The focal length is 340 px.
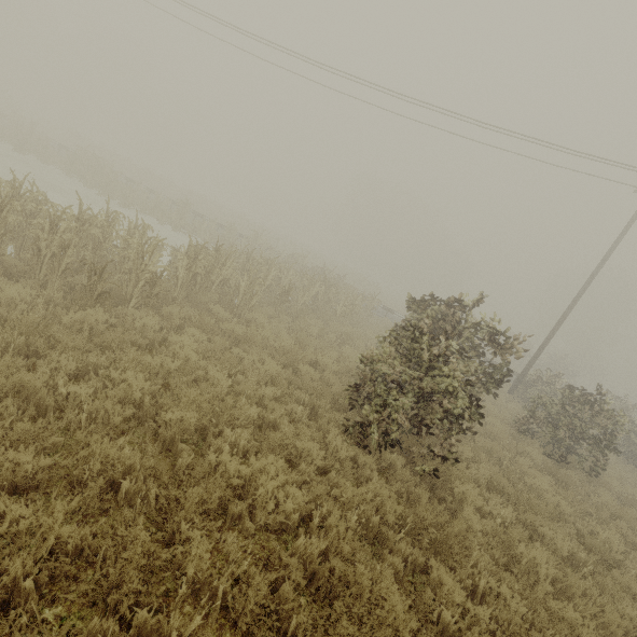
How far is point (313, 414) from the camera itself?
24.5 ft

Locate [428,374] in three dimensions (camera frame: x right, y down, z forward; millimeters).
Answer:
(2056, 1038, 6478)

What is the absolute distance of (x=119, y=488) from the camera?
3.92 m

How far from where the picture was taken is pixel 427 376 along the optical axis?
6.83 metres

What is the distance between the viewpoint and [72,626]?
2713mm

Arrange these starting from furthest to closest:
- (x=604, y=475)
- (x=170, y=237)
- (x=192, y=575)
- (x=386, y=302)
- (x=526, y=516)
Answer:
(x=386, y=302) > (x=170, y=237) > (x=604, y=475) > (x=526, y=516) > (x=192, y=575)

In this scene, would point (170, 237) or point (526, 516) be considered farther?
point (170, 237)

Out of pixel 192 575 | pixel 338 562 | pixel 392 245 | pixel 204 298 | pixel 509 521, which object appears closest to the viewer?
pixel 192 575

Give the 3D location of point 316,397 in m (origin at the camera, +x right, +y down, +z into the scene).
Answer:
(-0.05, 1.78, 7.89)

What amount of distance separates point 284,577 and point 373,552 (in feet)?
4.94

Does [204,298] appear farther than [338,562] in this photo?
Yes

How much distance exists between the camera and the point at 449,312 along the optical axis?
337 inches

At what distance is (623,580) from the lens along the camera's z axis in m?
6.22

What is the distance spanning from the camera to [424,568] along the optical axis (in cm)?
496

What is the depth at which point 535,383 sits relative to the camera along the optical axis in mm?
17523

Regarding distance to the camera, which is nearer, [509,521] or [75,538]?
[75,538]

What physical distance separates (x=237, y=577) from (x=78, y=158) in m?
27.9

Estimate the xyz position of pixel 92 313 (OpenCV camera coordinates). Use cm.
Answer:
(-385, -10, 585)
